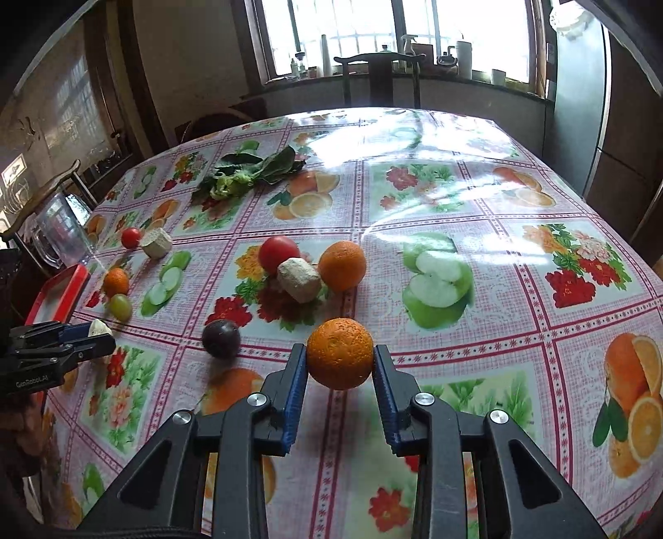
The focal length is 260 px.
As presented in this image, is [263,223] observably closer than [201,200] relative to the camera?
Yes

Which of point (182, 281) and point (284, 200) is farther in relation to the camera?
point (284, 200)

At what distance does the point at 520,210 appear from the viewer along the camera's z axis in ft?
0.625

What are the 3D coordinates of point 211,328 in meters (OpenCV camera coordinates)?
(-0.082, 0.028, 0.149)

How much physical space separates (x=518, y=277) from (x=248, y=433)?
17.3cm

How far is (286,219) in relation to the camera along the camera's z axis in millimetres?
250

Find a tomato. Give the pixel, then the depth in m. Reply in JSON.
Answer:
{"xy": [279, 252], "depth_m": 0.186}

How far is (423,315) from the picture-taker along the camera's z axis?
5.99 inches

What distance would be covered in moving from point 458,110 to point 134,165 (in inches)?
78.10

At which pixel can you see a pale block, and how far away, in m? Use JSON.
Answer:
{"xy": [298, 279], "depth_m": 0.168}

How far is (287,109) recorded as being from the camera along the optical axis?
4.189 ft

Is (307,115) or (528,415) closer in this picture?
(528,415)

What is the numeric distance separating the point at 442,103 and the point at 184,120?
172.3cm

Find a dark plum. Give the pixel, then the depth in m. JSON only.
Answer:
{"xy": [221, 338], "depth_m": 0.145}

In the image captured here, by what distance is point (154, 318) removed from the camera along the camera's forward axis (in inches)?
7.48

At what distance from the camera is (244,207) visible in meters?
0.281

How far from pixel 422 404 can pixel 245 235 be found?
9.01 inches

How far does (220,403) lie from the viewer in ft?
0.449

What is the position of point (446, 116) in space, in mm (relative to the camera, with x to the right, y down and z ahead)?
(192, -300, 350)

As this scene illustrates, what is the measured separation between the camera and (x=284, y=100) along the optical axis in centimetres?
123.5

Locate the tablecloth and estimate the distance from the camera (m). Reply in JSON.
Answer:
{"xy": [477, 195], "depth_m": 0.224}
